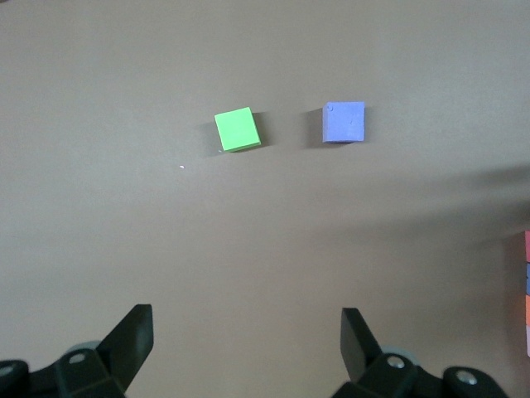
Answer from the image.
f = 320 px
Question: What is the depth gap between the gripper fingertips and the green cube, along the approach direction only, in centimetres? Just the number.
Answer: 37.4

Question: How far laterally do the gripper fingers have to travel to be aligned with the purple block at (343, 118), in centimetres? Just the number. Positive means right.
Answer: +13.2

Question: To point the jaws dead-on at the green cube, how much should they move horizontally and vertically in the tool frame, in centimetres? Just the number. Count right and up as positive.
Answer: -4.1, +15.4

Question: What is the vertical displacement of the purple block at (343, 118) from the gripper axis in the tool frame, in centimetres? Just the number. Use signs: + is up.
Answer: +16.7

